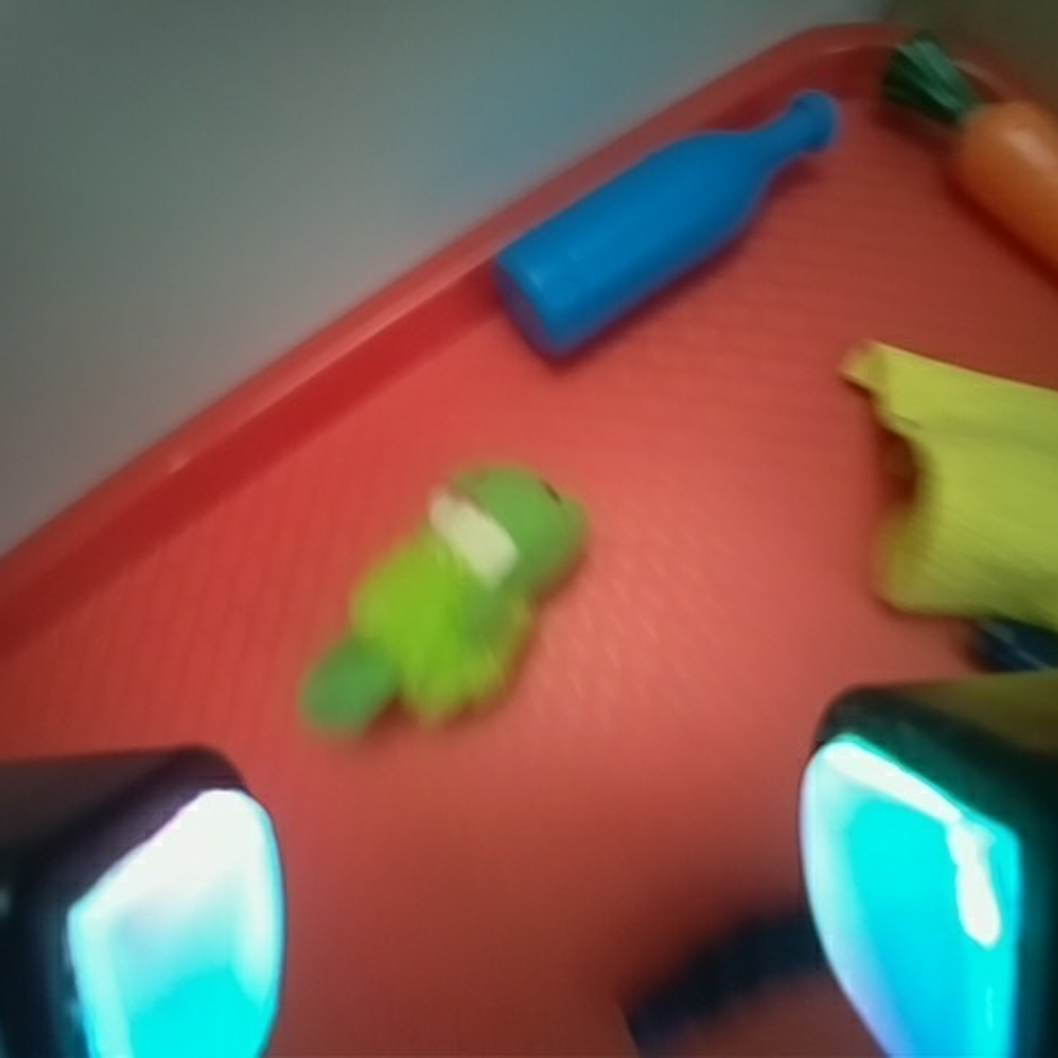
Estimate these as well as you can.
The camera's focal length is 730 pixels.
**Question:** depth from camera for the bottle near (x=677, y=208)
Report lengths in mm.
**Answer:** Roughly 188 millimetres from the viewpoint.

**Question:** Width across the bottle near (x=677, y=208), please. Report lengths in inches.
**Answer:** 1.2 inches or so.

